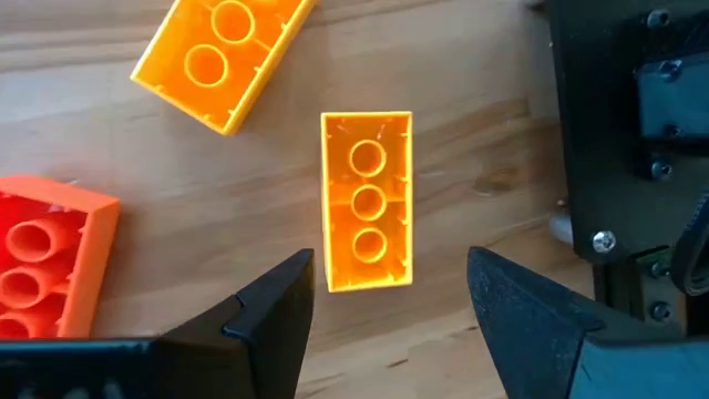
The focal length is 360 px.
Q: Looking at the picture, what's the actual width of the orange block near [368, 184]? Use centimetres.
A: 3.2 cm
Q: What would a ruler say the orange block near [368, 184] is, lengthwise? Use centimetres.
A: 6.2 cm
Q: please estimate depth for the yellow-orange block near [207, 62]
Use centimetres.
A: 11.4 cm
